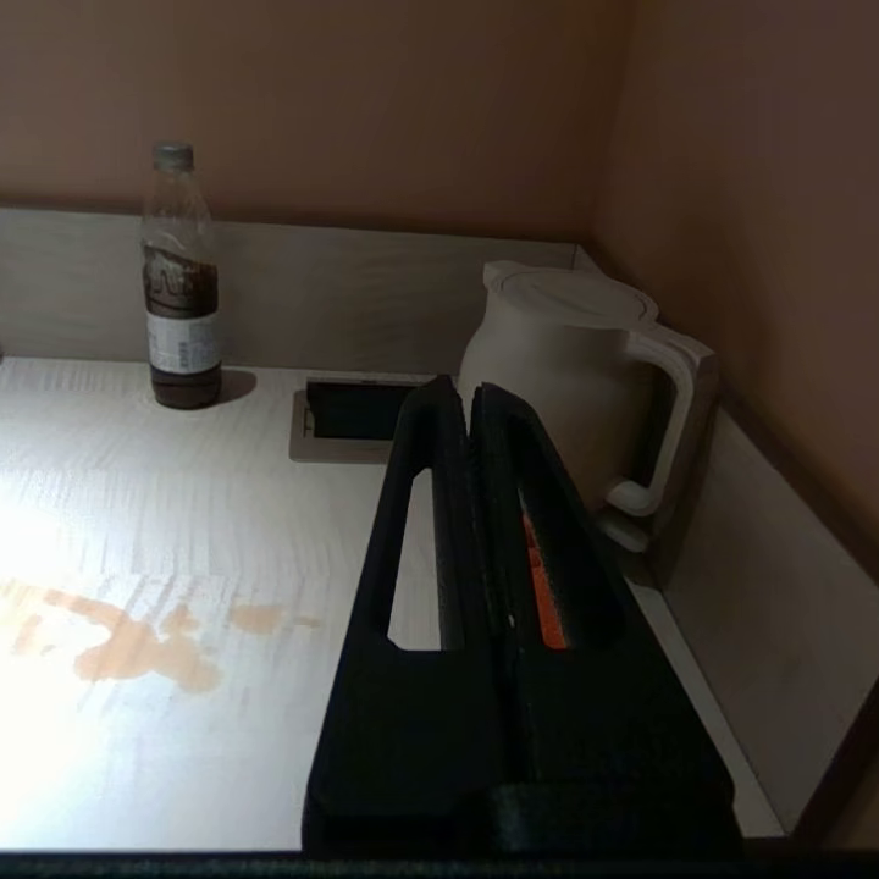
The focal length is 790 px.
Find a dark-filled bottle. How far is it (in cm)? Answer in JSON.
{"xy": [177, 224], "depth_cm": 62.9}
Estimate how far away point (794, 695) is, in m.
0.387
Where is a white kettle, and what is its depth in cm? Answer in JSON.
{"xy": [568, 346], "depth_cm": 46.2}
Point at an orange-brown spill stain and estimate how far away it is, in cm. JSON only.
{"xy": [139, 651], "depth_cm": 45.9}
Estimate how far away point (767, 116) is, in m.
0.445
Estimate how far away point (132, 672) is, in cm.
44.7
